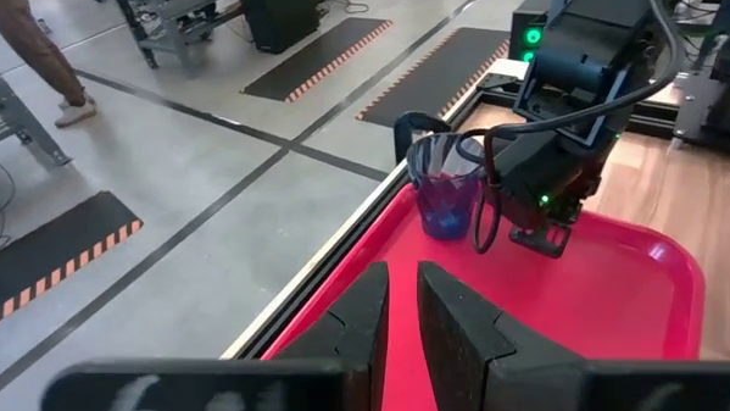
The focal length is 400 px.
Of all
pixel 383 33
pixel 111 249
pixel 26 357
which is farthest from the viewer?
pixel 383 33

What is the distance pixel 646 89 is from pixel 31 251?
8.174 feet

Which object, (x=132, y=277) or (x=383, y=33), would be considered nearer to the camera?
(x=132, y=277)

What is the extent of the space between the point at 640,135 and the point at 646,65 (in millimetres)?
419

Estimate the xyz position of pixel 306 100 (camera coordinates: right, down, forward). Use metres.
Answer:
(-0.392, -0.703, 2.667)

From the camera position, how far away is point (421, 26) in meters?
3.356

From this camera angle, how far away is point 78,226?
2021 mm

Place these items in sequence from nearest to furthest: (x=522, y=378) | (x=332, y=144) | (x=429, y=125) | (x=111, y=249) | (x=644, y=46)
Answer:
(x=522, y=378), (x=644, y=46), (x=429, y=125), (x=111, y=249), (x=332, y=144)

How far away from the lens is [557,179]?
12.44 inches

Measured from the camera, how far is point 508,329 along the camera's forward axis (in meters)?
0.067

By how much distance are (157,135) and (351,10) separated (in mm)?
2323

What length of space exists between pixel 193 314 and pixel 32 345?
636 millimetres

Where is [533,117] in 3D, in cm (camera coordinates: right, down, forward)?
(13.9, -7.2, 32.4)

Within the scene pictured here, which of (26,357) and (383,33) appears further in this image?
(383,33)

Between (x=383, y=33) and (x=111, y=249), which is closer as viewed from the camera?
(x=111, y=249)

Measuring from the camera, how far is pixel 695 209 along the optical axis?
1.616 feet

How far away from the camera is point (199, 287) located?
1.620m

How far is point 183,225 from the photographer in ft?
6.282

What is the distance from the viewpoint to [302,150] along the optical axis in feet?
7.353

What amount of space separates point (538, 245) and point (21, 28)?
318.6 centimetres

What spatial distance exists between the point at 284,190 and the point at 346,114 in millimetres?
742

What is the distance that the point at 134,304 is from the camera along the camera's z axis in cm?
160.4

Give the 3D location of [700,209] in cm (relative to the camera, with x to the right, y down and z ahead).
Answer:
(42.7, 0.5, 49.1)
